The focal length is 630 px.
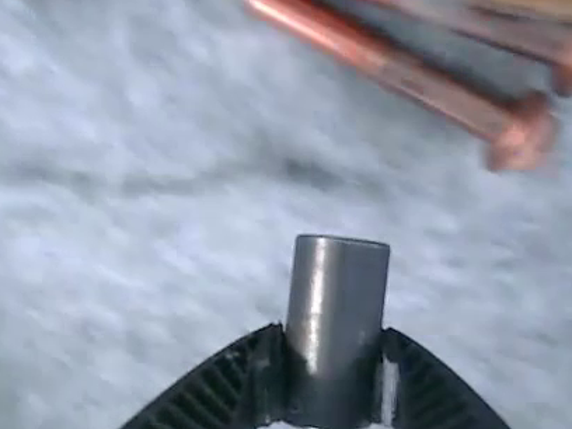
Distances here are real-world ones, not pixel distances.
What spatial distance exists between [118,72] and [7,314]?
85 millimetres

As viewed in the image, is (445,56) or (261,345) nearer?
(261,345)

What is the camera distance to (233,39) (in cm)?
14.5

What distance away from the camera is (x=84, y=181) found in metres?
0.17

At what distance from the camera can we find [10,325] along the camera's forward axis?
0.632 ft

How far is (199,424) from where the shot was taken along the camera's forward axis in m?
0.10

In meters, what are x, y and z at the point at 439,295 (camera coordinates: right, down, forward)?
(0.044, 0.023, 0.179)

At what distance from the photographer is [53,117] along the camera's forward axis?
0.16 m

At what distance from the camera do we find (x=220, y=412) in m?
0.10

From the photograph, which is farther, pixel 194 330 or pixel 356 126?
pixel 194 330

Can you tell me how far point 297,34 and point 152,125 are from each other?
4.3 cm

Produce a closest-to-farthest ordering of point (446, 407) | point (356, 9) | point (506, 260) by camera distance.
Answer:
point (446, 407) → point (356, 9) → point (506, 260)

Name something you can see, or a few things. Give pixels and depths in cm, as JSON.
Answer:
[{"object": "dark grey cylindrical metal sleeve", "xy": [338, 296], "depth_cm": 11.6}]

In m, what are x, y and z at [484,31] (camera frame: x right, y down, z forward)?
(0.042, -0.038, 0.132)

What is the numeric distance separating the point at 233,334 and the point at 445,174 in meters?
0.08

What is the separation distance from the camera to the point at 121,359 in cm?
19.8

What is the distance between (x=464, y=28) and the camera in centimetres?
13.4

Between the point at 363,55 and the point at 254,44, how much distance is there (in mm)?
26
